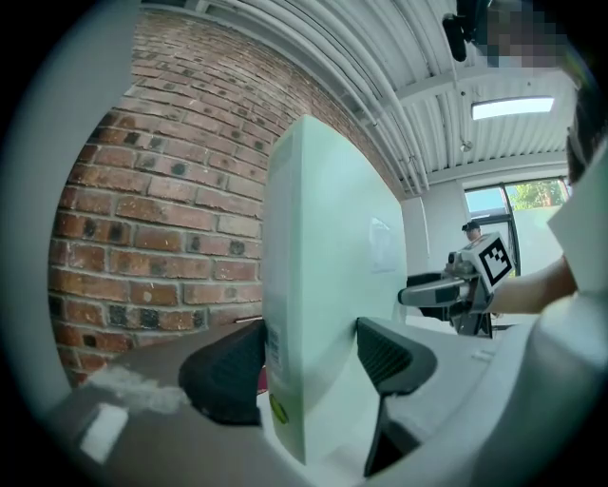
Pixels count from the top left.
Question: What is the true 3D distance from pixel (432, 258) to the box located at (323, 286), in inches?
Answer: 102.1

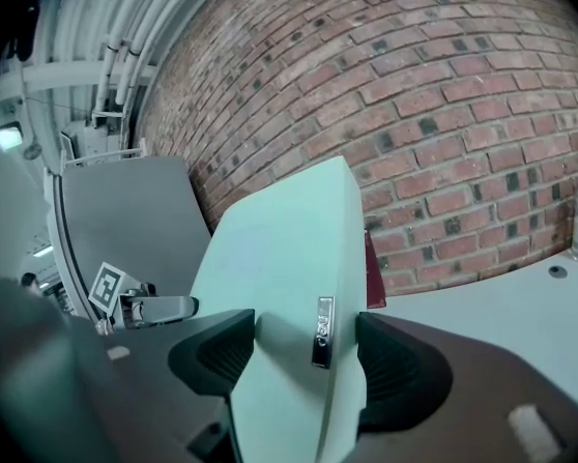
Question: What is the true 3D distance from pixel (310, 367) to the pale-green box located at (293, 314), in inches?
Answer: 1.2

